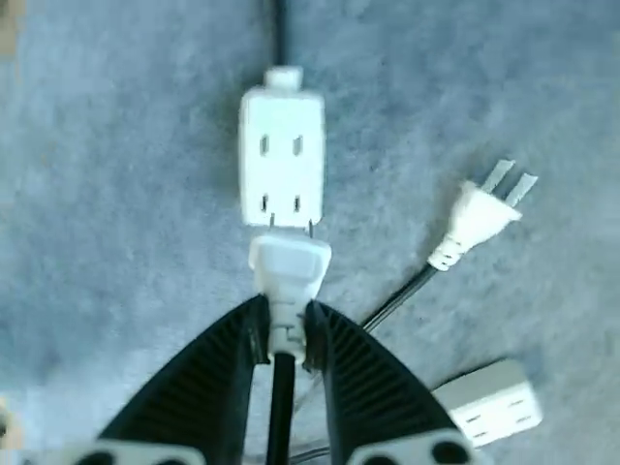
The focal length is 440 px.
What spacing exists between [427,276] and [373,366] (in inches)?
4.15

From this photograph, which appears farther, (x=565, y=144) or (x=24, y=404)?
(x=24, y=404)

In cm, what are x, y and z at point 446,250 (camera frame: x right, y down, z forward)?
(5.5, 0.8, 19.1)

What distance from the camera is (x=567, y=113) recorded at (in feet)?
0.59

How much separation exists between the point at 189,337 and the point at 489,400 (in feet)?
0.49

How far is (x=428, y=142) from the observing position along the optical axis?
0.18 m

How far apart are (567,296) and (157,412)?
0.646 feet

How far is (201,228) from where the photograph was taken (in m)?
0.18

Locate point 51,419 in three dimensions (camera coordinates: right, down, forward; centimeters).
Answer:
(-13.6, 9.4, 22.0)

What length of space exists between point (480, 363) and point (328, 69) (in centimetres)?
16.2

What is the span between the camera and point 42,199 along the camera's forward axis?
17.4cm

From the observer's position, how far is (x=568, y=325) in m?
0.22

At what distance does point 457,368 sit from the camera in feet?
0.74

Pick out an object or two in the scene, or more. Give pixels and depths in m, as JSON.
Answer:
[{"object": "white double-socket outlet", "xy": [282, 145], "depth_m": 0.155}, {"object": "corner outlet block", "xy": [489, 408], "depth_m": 0.214}, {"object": "bare-pronged white plug", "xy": [480, 218], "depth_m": 0.182}, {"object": "white two-prong plug", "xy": [289, 266], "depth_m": 0.126}]

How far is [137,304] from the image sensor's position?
200mm

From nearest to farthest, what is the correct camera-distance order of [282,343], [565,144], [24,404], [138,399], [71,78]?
[138,399]
[282,343]
[71,78]
[565,144]
[24,404]

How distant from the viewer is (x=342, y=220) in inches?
7.41

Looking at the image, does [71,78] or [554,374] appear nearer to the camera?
[71,78]
